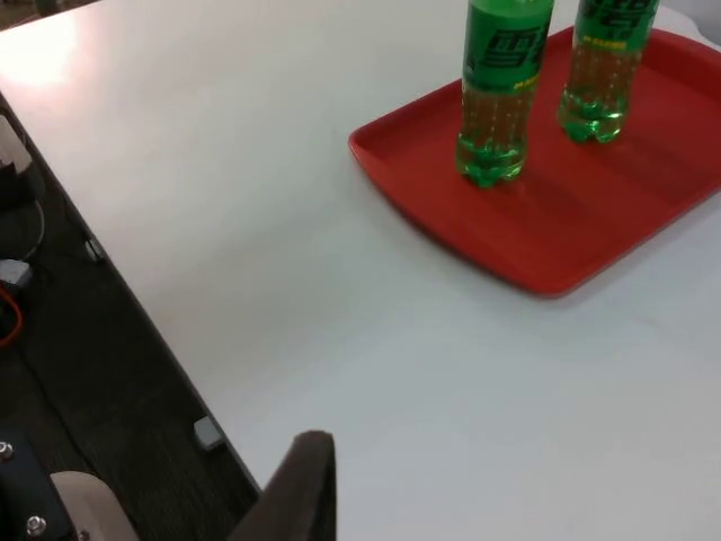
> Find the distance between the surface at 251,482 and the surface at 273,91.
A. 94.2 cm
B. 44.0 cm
B.
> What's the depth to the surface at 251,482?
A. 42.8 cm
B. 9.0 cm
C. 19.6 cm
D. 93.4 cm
A.
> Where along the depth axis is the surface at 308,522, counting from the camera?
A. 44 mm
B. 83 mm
B.
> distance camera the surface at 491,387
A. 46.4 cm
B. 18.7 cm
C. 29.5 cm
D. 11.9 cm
A.
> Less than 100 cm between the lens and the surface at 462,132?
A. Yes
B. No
A.
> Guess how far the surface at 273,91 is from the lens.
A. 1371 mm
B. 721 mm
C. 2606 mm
B.
